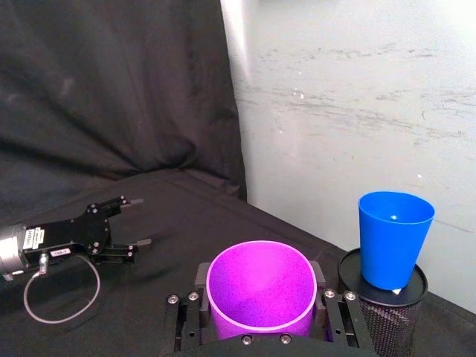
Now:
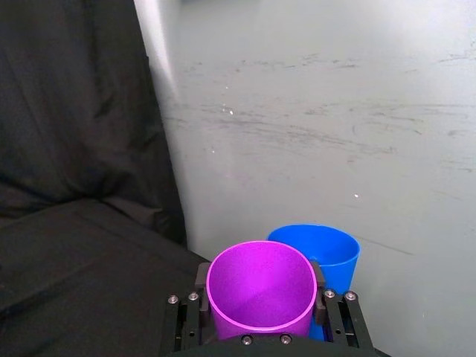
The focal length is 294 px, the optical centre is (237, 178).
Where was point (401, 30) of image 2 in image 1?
out of view
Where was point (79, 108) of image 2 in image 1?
[172, 90]
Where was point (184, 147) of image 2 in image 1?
[252, 127]
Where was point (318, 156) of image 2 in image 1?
[385, 138]
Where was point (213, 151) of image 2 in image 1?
[280, 131]
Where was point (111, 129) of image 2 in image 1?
[196, 108]
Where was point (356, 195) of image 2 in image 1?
[419, 176]
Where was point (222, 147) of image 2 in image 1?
[290, 128]
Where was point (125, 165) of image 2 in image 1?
[205, 140]
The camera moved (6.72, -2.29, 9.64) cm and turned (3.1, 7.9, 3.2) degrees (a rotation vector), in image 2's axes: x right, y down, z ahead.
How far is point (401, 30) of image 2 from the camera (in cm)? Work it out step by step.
In image 1: out of view, so can't triangulate
Estimated depth ≈ 42.0 cm
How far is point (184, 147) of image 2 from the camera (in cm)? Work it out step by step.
In image 1: (252, 127)
Lens distortion: small
Corrected for the turn = (252, 127) rotated by (-3.1, -7.9, -3.2) degrees = (209, 144)
Disparity in x = 209 - 184 = 25 px
Pixels from centre = 209 - 237 = -28 px
Depth = (focal length * move right - pixels from centre * move ahead) / disparity = (294 * 6.72 - (-28) * 9.64) / 25 = (1975.68 - (-269.92)) / 25 = 2245.6 / 25 = 89.8 cm
